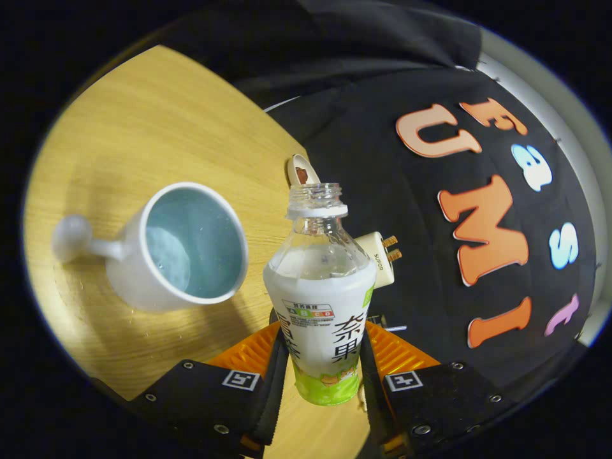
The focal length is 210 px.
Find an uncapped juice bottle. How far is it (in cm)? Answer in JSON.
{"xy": [320, 299], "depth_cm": 8.1}
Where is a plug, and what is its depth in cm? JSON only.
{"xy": [381, 255], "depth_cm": 37.1}
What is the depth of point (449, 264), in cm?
56.0
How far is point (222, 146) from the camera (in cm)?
29.4
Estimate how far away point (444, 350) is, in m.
0.538
